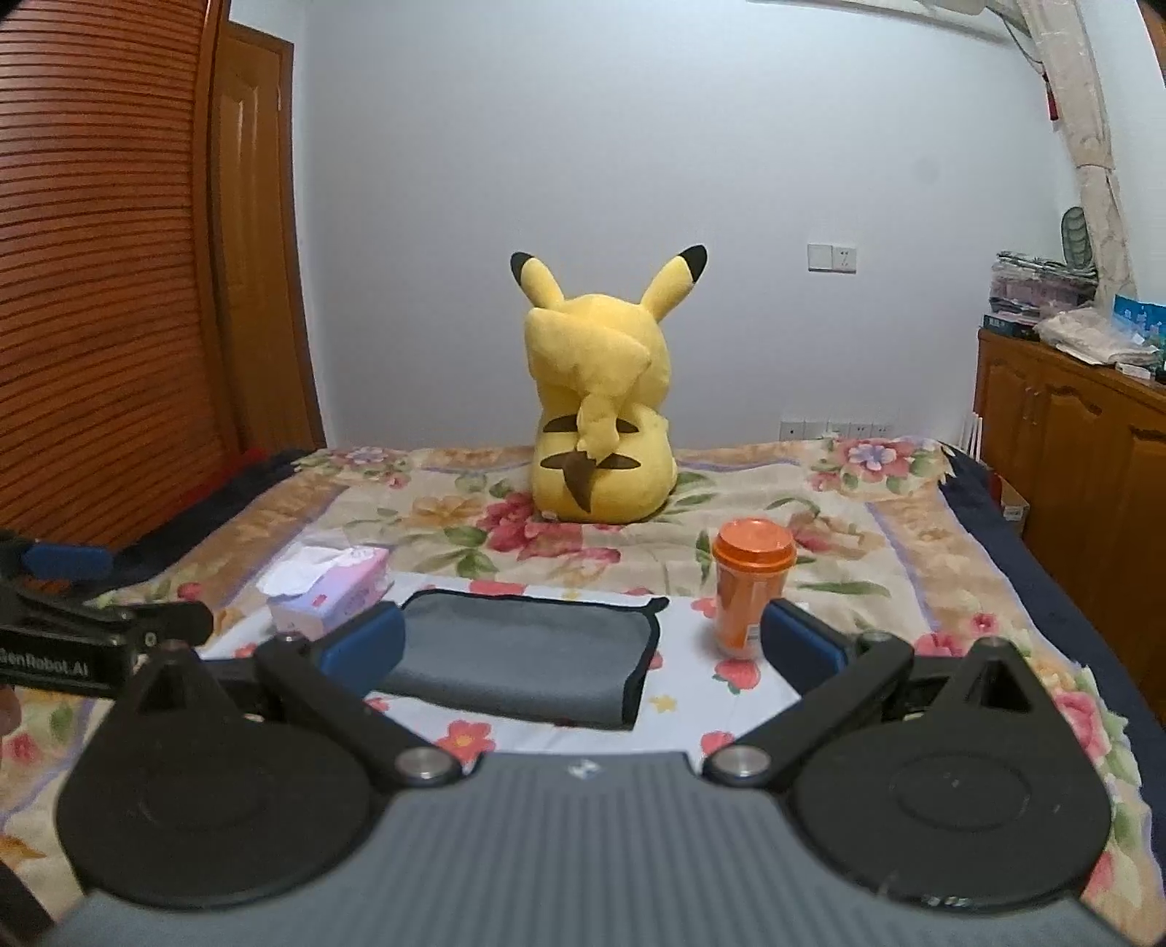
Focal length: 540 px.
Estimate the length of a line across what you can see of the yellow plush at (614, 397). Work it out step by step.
Physical span ≈ 36.6 cm
Edge pixels: (610, 297), (620, 523)
Span in pixels = √((620 − 610)² + (523 − 297)²) = 226 px
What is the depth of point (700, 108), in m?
1.456
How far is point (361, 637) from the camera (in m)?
0.104
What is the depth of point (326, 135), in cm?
166.0
